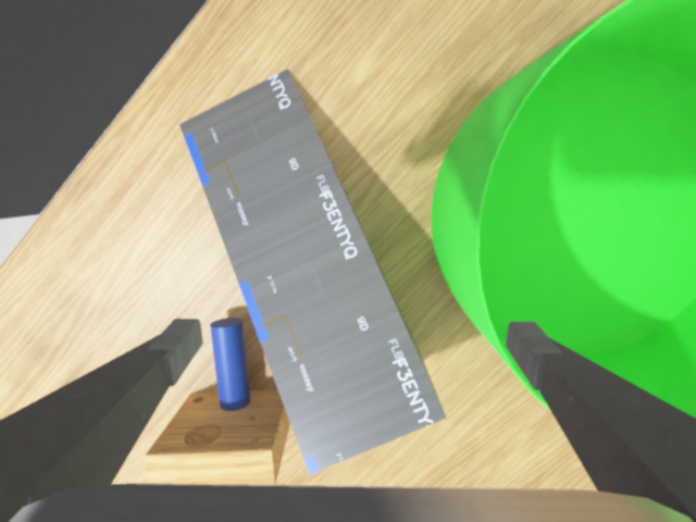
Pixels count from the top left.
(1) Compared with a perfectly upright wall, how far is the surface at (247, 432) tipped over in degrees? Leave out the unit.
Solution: 0
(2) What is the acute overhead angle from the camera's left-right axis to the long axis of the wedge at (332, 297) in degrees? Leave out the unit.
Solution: 65
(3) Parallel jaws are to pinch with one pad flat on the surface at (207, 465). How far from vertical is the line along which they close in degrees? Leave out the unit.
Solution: 0
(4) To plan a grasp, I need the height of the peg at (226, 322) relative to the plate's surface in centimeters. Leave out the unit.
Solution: 5
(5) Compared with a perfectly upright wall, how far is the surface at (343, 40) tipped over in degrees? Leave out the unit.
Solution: 90
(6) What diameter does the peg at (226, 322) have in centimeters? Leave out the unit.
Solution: 2
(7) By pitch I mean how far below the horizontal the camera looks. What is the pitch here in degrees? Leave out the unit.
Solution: 79
